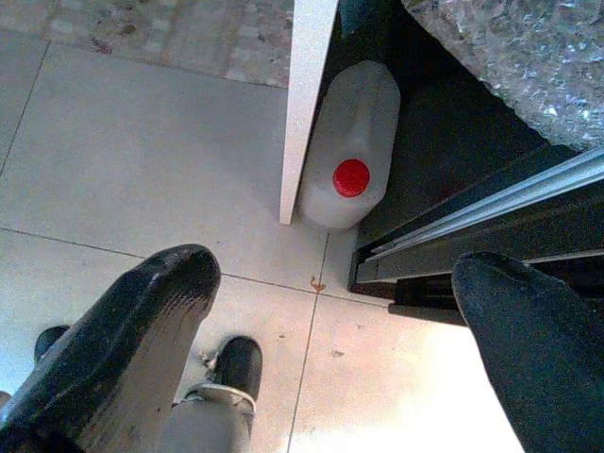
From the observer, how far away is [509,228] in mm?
224

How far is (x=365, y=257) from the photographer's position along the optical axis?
0.601 metres

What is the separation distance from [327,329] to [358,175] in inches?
11.99

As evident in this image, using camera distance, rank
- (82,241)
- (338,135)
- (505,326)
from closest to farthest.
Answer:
(505,326)
(338,135)
(82,241)

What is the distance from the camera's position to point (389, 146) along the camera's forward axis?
50.9 centimetres

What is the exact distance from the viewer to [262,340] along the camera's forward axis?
64.9 cm

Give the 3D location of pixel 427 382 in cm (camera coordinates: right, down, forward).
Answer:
(21.5, 27.4, 65.2)

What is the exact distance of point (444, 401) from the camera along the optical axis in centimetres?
64.8

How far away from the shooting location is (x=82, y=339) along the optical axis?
6.1 centimetres

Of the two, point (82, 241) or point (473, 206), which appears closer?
point (473, 206)

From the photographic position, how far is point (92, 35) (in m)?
0.716

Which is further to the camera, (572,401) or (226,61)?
(226,61)

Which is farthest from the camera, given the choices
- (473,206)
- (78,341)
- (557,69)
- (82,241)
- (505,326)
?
(82,241)

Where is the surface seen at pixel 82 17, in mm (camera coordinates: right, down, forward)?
(-412, -385, 720)

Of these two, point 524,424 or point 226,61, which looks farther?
point 226,61

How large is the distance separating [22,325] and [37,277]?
0.255 ft

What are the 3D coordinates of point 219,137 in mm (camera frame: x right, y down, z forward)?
(-149, -154, 697)

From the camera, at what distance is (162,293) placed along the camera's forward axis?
2.87 inches

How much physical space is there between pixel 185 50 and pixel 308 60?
0.607 m

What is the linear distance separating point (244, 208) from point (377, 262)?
268 millimetres

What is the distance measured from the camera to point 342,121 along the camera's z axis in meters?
0.507

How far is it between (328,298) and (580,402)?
0.612 metres

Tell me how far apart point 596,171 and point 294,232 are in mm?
537
